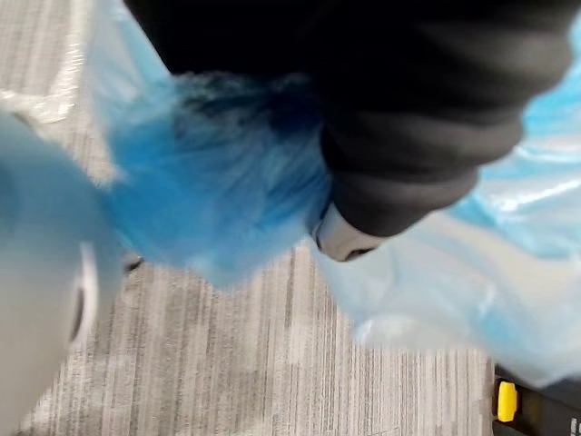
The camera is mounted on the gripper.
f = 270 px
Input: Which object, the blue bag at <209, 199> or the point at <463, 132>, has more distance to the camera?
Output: the blue bag at <209, 199>
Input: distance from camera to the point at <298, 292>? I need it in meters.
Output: 0.646 meters
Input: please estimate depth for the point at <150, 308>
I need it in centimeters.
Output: 50.0 centimeters
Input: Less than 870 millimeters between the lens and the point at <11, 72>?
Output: yes
